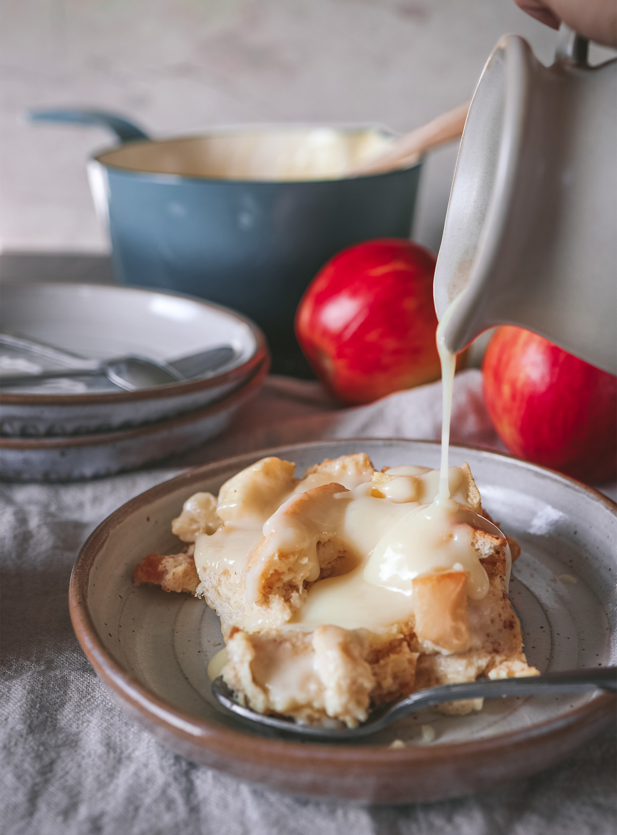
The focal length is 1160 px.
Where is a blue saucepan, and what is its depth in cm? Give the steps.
Pixel: (241, 210)
Edges: (94, 199), (412, 216)
Size in pixels = √((412 − 94)² + (216 − 199)²) = 318 px
Actual size ≈ 16.4 cm
Distance = focal length × actual size / size in pixels = 1160 × 16.4 / 318 = 59.8 cm
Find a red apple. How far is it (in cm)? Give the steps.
Pixel: (371, 320)
Edges: (351, 402), (392, 238)
Size in pixels = √((392 − 351)² + (402 − 238)²) = 169 px
Actual size ≈ 8.0 cm
Distance = focal length × actual size / size in pixels = 1160 × 8.0 / 169 = 54.9 cm
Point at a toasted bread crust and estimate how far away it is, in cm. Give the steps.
Pixel: (168, 572)
Edges: (133, 568), (198, 576)
Size in pixels = √((198 − 133)² + (576 − 568)²) = 65 px
Actual size ≈ 2.1 cm
Distance = focal length × actual size / size in pixels = 1160 × 2.1 / 65 = 37.5 cm
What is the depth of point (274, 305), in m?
0.60
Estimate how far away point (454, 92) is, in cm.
76.9
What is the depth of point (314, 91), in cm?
79.7
